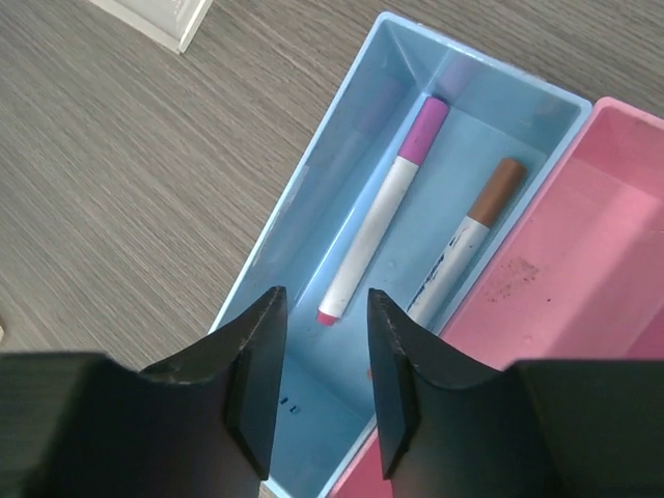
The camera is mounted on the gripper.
(1) How far back from the lens is the spot at <160, 31>?
Solution: 23.5 cm
(2) How far is the spot at <203, 297> to the spot at <160, 31>?
Solution: 15.9 cm
(3) Less than 16 cm between the lens and the spot at <203, 297>?
Solution: no
(4) Between the spot at <59, 23> and the spot at <632, 244>, which is nearer the lens?
Solution: the spot at <632, 244>
(5) I need to know if the spot at <30, 142> is closer than 20 cm to the camera.
Solution: no
(6) The spot at <24, 221> vs the spot at <163, 277>: is the first one nearer the camera?
Solution: no
